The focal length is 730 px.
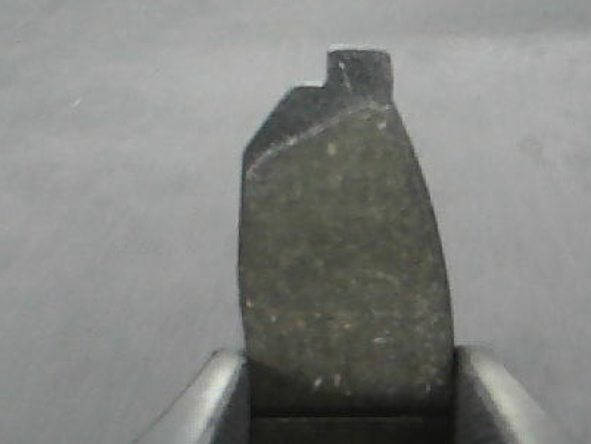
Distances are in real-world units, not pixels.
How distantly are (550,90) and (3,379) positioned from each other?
18.61 inches

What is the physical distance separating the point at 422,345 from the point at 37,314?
0.404 metres

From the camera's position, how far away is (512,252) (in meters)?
0.463

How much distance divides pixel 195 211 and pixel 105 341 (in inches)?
4.97

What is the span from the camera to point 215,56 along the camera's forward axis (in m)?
0.739

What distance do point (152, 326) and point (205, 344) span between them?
0.040m

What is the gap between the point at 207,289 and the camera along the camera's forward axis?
476 millimetres

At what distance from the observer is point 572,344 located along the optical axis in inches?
15.81

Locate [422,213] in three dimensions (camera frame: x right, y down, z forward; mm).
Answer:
(22, -2, 123)

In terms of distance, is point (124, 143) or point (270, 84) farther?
point (270, 84)

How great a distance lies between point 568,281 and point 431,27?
0.382 m

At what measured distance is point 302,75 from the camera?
683 millimetres

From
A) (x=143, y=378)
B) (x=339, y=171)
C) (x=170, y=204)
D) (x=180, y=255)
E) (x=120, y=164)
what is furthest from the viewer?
(x=120, y=164)

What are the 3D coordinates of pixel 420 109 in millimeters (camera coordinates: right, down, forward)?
(107, -96, 615)

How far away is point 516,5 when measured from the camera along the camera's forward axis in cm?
75.4

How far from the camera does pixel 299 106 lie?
12.8 cm

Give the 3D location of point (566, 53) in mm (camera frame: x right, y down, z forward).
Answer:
(252, -157, 660)

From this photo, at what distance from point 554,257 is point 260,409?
0.373m

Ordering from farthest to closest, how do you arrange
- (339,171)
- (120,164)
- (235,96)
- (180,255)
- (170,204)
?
(235,96) > (120,164) > (170,204) > (180,255) > (339,171)

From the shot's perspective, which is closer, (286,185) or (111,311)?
(286,185)

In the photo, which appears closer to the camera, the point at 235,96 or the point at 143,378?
the point at 143,378

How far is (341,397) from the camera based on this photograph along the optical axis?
0.407 ft

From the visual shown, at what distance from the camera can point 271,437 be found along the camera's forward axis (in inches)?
4.92
